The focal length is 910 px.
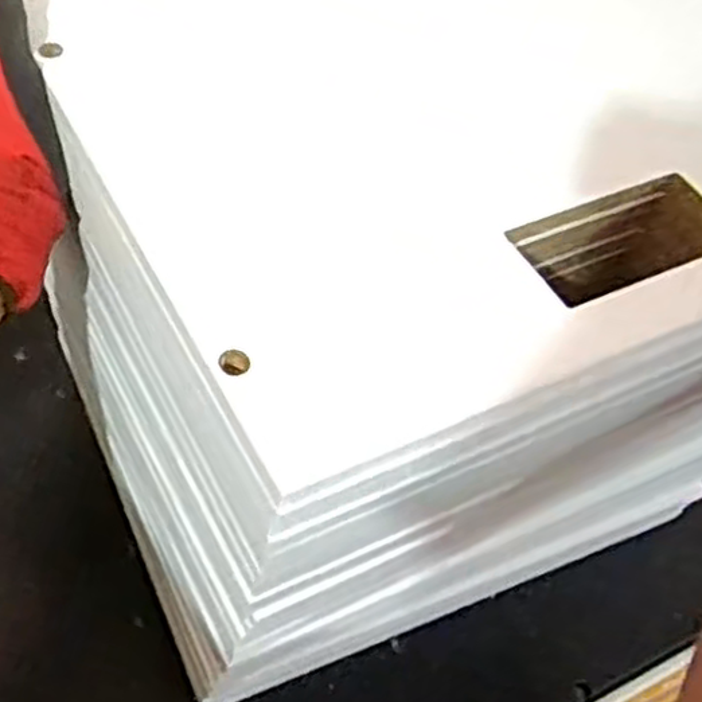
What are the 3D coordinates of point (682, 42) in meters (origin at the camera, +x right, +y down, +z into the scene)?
(0.165, -0.158, 0.499)

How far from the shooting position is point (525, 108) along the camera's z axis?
457 mm

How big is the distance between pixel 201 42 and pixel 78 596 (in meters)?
0.380

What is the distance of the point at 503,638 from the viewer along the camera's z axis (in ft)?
2.119

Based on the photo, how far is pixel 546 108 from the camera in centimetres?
45.6

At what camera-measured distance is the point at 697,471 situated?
656mm

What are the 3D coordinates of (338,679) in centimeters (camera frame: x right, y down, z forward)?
(-1.2, 21.8, 60.6)

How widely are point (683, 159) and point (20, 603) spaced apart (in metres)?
0.485

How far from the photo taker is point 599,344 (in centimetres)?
36.3

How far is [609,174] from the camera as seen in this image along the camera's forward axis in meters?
0.430

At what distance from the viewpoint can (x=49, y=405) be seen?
2.208 feet

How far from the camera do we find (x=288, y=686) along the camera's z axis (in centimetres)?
58.8

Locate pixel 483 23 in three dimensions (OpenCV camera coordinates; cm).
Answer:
(6.4, -16.8, 48.4)

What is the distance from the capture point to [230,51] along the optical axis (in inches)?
17.63
